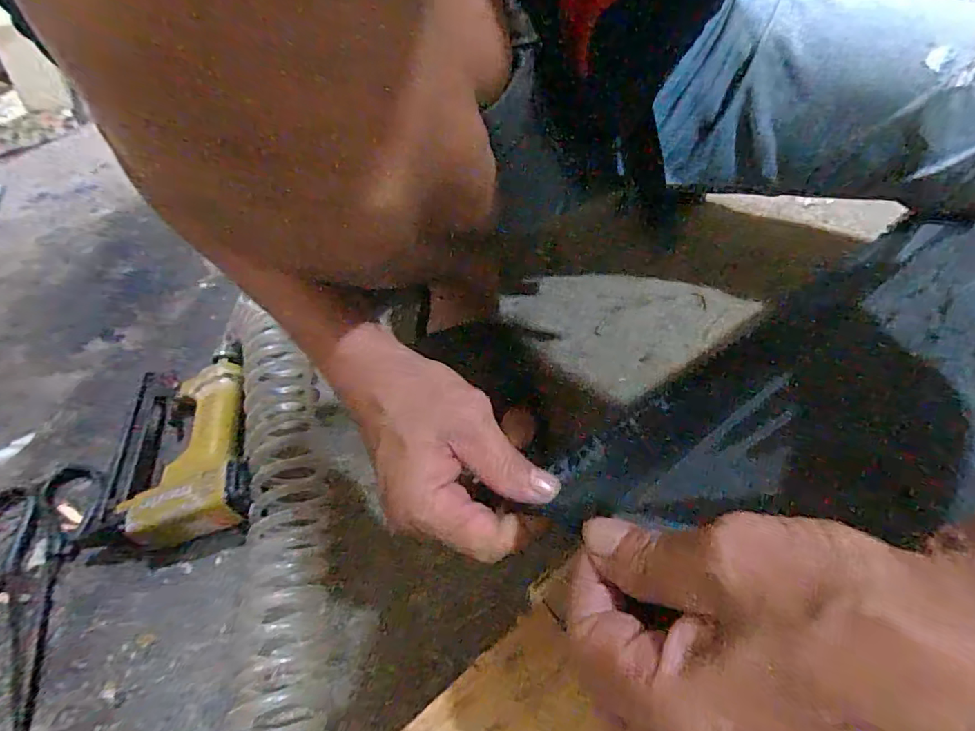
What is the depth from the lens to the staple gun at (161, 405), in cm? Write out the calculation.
Edge pixels: (158, 373), (158, 550)
Real size parallel to the image plane ≈ 16.0 cm
Size in pixels = 550 − 373 = 177 px
Focal length ≈ 510 px
Depth = focal length × real size / size in pixels = 510 × 16.0 / 177 = 46.1 cm
